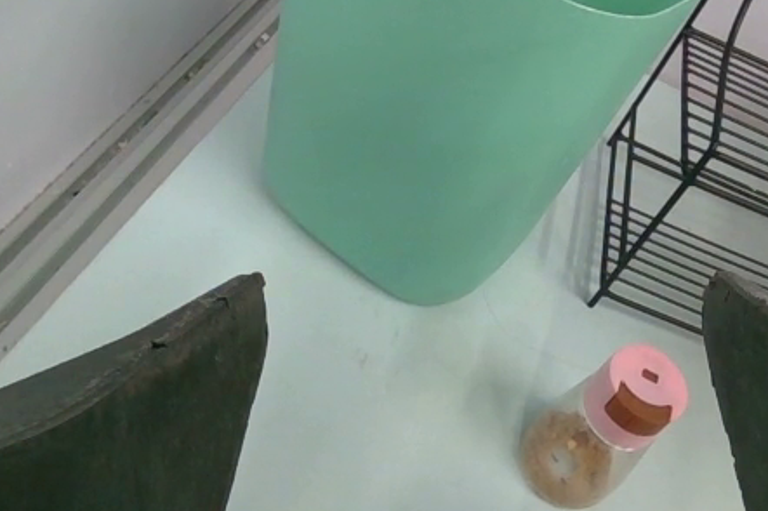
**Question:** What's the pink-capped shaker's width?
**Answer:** roughly 5.1 cm

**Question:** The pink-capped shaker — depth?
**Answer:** roughly 40.9 cm

